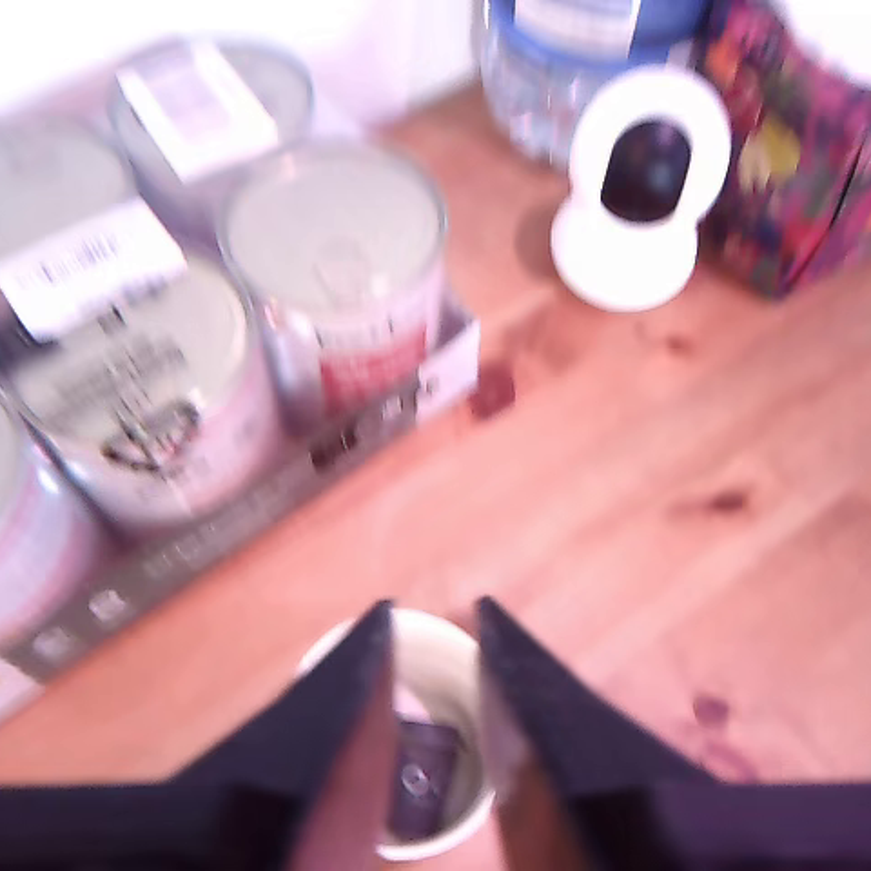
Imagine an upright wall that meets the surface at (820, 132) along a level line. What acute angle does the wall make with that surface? around 1°
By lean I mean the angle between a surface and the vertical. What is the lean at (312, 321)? around 7°
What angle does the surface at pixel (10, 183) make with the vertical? around 86°
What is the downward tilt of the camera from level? around 60°
